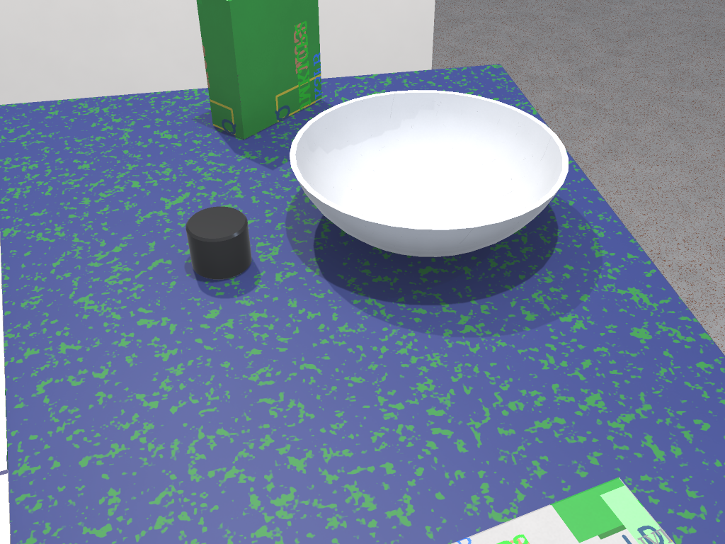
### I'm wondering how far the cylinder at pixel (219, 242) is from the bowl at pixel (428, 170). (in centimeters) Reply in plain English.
The distance separating the bowl at pixel (428, 170) and the cylinder at pixel (219, 242) is roughly 14.4 cm.

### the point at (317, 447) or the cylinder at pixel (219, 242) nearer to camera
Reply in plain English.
Checking the point at (317, 447) against the cylinder at pixel (219, 242), the one with less depth is the point at (317, 447).

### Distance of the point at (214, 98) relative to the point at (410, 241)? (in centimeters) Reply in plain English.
The estimated distance from the point at (214, 98) to the point at (410, 241) is 20.6 cm.

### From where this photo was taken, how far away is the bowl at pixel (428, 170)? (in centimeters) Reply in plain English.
The bowl at pixel (428, 170) appears at a camera distance of 47.1 cm.

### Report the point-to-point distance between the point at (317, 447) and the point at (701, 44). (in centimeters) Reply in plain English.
The actual distance between the point at (317, 447) and the point at (701, 44) is close to 231.9 cm.

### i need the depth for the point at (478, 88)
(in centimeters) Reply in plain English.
In this image, the depth of the point at (478, 88) is roughly 57.0 cm.

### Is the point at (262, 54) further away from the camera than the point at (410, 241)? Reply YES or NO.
YES

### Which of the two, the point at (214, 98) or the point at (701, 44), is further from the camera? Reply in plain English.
Between the point at (701, 44) and the point at (214, 98), the one that lies farther from the camera is the point at (701, 44).

